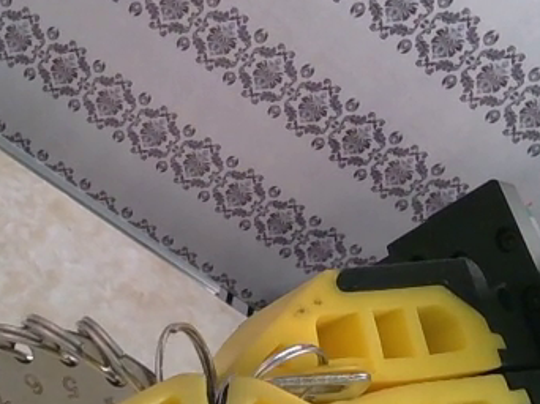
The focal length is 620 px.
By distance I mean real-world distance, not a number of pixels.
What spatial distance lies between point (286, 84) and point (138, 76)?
159 millimetres

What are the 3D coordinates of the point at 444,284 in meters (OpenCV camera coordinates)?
(0.039, 0.019, 0.146)

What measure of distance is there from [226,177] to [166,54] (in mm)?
154

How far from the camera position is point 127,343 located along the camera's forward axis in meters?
0.540

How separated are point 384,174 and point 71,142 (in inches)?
13.95

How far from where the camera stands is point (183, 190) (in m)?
0.717

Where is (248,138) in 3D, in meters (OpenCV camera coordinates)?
(-0.024, -0.070, 0.681)

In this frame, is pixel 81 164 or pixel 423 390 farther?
pixel 81 164

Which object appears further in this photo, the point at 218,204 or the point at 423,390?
the point at 218,204

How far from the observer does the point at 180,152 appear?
695 mm

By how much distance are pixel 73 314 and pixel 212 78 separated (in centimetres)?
28.4

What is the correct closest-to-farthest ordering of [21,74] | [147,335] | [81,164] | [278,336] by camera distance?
[278,336] → [147,335] → [21,74] → [81,164]

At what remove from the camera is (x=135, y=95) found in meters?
0.667

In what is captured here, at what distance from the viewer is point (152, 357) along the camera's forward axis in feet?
1.792

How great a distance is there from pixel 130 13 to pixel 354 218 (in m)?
0.333

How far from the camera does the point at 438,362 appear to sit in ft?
0.445

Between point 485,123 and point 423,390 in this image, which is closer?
point 423,390

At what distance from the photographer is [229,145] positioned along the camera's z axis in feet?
2.257

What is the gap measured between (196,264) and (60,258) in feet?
0.759

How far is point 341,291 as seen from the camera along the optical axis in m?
0.137

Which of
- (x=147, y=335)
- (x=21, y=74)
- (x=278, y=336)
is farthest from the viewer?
(x=21, y=74)

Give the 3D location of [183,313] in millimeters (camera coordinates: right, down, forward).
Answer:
(-86, 111, 617)

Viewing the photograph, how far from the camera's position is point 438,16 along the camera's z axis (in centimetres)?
61.0
